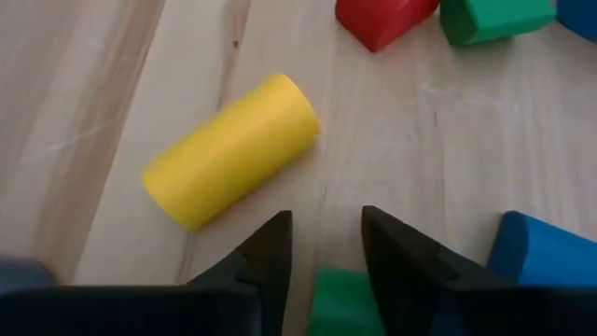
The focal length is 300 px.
Operator: If I want the fingers aimed exactly at the yellow cylinder at column 239, row 147, how do I shift them without going forward? I need it in inches.
Robot: 1.1 in to the left and 1.2 in up.
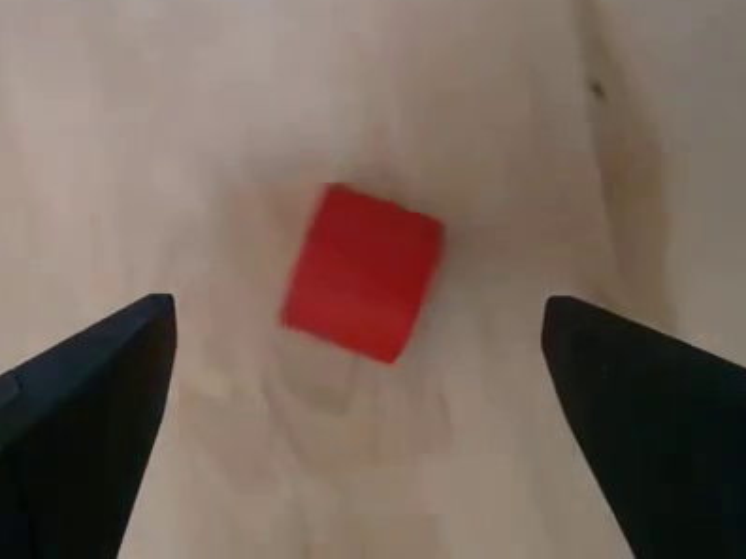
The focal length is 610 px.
Operator: If I want the fingers aimed exactly at the red block at column 372, row 245, how do I shift them without going forward? I need it in inches.
Robot: 0.2 in to the right and 0.1 in up.
